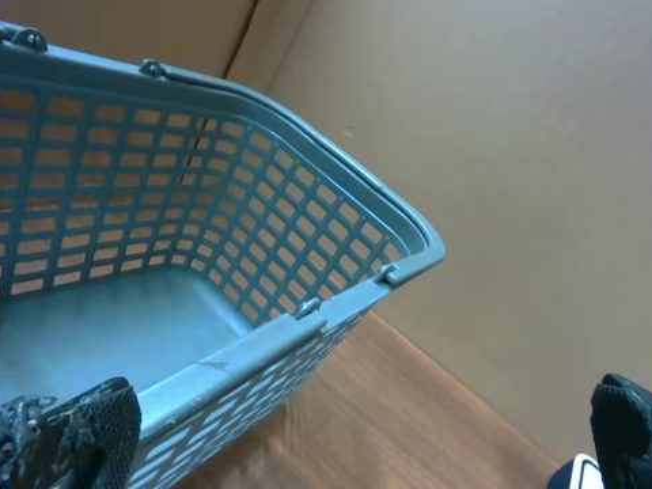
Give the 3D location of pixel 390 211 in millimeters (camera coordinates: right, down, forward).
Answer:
(68, -35, 457)

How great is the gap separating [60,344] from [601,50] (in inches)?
28.58

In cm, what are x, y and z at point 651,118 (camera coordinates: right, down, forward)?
(44.1, -17.1, 55.4)

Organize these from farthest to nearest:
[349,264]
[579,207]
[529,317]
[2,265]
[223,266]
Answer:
[529,317] > [579,207] > [223,266] > [349,264] > [2,265]

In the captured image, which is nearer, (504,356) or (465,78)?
(465,78)

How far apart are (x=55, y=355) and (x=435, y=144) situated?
1.866 ft

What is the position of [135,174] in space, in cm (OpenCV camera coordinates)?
(-18.5, -6.8, 44.8)

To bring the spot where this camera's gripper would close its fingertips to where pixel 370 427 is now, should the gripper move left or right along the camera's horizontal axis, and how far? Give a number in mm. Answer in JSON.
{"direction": "right", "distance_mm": 50}

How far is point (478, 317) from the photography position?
728 mm

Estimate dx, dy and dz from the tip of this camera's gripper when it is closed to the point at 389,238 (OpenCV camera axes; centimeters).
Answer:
(5.8, -4.0, 36.1)

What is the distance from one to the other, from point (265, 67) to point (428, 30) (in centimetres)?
28.7

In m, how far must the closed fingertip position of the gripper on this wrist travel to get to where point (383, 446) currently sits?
0.523

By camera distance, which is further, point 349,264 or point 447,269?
point 447,269

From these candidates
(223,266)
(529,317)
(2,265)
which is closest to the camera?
(2,265)

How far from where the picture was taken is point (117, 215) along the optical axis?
0.463 metres

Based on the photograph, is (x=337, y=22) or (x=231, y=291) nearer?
(x=231, y=291)

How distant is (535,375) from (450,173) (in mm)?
366

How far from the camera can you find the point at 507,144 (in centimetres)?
64.8

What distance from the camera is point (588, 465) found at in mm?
594

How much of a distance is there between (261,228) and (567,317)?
49.0 centimetres

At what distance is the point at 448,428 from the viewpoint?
64.9 centimetres

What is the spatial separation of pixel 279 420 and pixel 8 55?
41.7 centimetres

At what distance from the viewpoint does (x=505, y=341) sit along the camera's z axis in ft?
2.346

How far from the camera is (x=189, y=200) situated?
20.64 inches

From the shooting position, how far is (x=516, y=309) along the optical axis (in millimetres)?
695

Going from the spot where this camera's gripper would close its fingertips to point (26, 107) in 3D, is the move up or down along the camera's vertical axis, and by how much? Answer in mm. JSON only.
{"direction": "up", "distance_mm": 130}

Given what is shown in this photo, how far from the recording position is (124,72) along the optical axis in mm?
367
